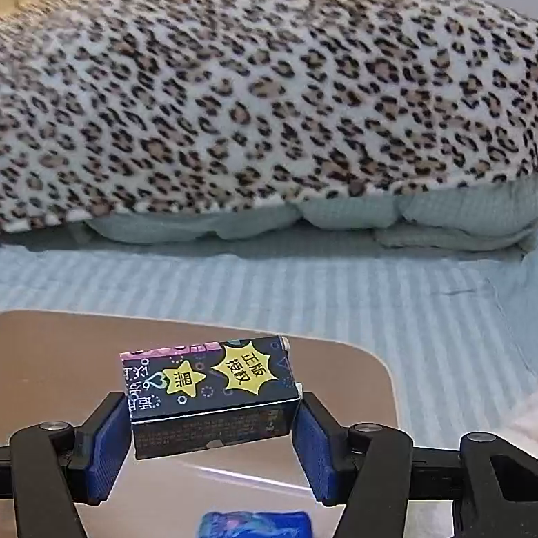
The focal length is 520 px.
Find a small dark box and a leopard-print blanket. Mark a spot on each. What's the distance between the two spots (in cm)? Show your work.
Small dark box: at (210, 396), depth ≈ 12.8 cm
Leopard-print blanket: at (216, 93), depth ≈ 59.7 cm
Gap across the image ≈ 26.3 cm
Depth gap = 59.7 - 12.8 = 46.9 cm
Distance = √(gap across the image² + depth gap²) = √(26.3² + 46.9²) = 53.8 cm
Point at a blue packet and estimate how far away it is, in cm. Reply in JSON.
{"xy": [254, 531], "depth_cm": 26.8}
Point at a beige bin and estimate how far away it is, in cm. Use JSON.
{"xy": [354, 376], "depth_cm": 29.4}
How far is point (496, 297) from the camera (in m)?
0.551
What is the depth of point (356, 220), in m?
0.689
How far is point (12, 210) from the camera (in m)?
0.700
